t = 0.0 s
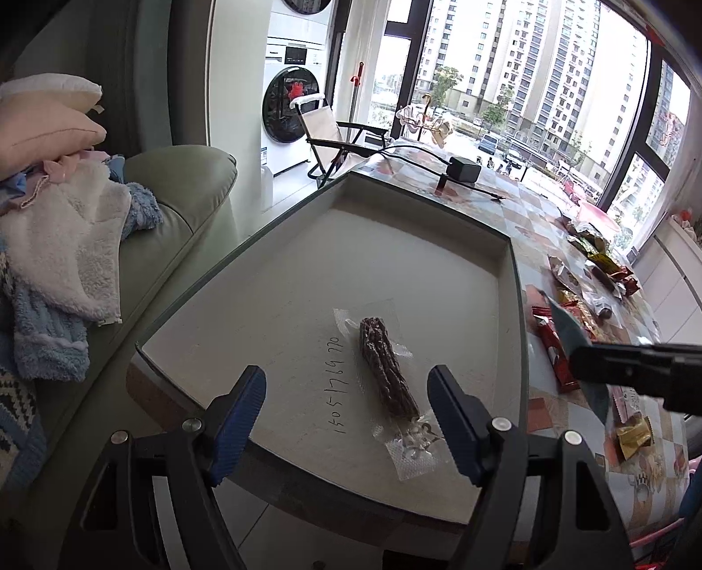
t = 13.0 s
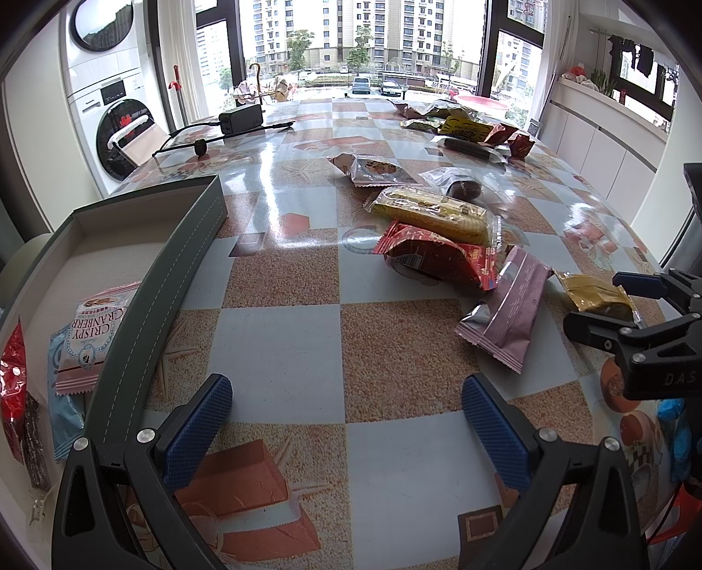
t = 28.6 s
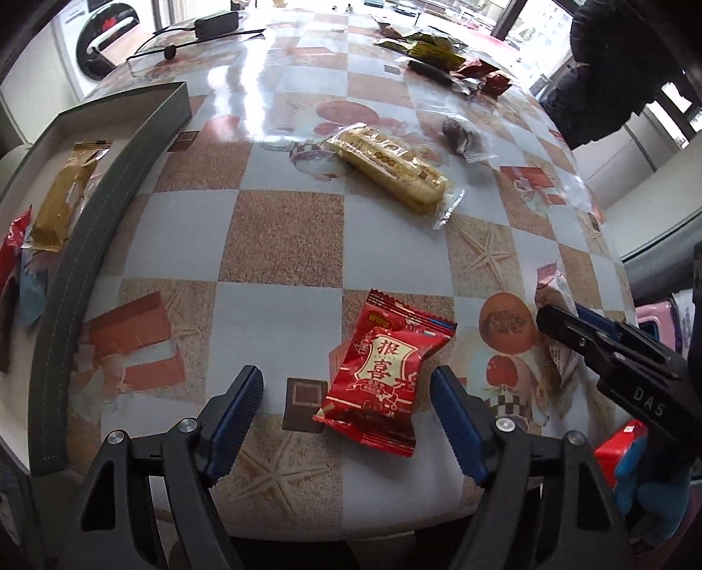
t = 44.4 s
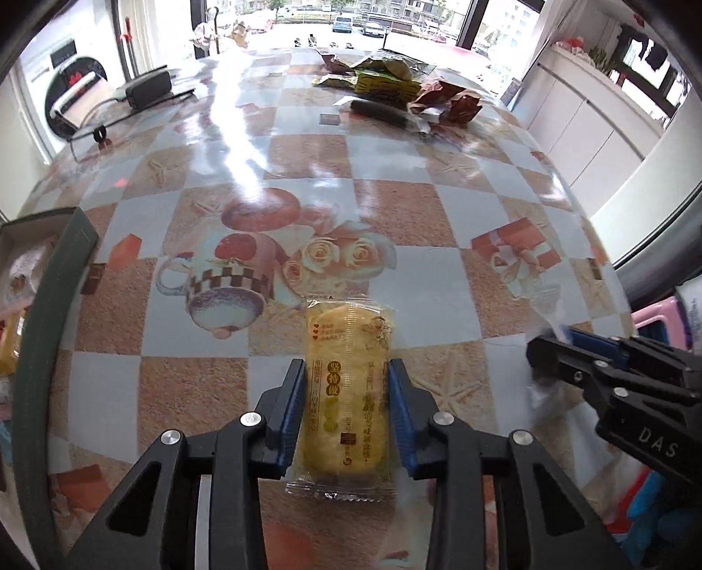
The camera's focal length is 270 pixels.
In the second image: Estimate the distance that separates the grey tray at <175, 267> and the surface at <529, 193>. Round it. Just about 33 cm.
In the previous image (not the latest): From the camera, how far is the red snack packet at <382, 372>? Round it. About 11 cm from the camera.
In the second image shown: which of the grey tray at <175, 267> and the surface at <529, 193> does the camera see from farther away The surface at <529, 193> is further.
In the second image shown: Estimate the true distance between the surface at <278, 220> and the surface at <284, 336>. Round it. My estimate is 10 cm.
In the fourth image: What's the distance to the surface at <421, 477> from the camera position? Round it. About 6 cm.
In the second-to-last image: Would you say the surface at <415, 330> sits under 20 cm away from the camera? yes
